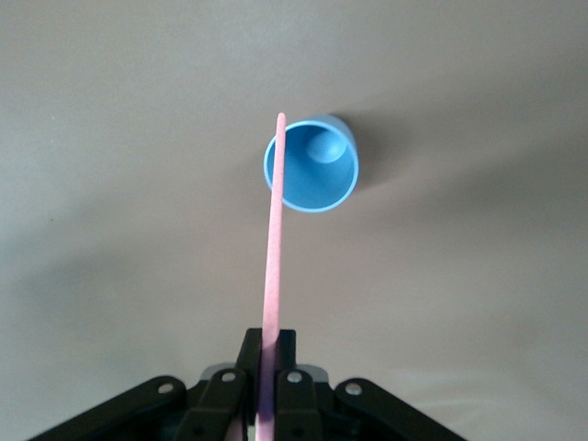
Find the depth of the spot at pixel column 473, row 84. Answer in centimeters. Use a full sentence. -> The camera sees the spot at pixel column 473, row 84 at a depth of 33.6 centimeters.
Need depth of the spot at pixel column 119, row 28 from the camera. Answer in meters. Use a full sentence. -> The spot at pixel column 119, row 28 lies at roughly 0.374 meters from the camera.
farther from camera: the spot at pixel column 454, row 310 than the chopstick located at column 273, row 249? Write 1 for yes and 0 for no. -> 1
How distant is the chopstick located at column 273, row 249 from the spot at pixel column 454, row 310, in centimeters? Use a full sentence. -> The estimated distance from the chopstick located at column 273, row 249 to the spot at pixel column 454, row 310 is 35.9 centimeters.
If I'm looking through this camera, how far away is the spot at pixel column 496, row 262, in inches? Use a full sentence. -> The depth of the spot at pixel column 496, row 262 is 16.1 inches.
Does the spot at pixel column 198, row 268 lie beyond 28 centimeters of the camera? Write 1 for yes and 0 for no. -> 1
